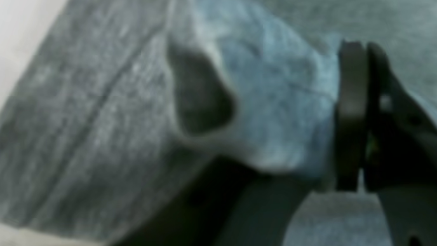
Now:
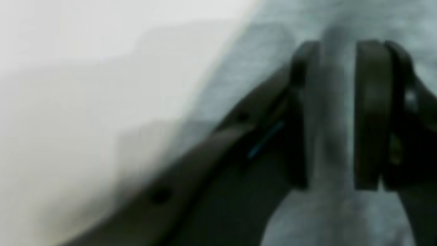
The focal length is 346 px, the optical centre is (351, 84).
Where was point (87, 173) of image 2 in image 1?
out of view
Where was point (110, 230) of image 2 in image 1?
on the gripper
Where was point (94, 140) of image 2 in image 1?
out of view
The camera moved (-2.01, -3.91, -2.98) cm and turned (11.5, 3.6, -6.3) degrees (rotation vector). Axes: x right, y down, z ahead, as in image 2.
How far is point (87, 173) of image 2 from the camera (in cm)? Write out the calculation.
In image 1: out of view, so can't triangulate
Estimated depth: about 13.9 cm
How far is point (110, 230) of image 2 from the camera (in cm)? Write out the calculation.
In image 1: it moves with the camera, so can't triangulate
Estimated depth: about 5.5 cm
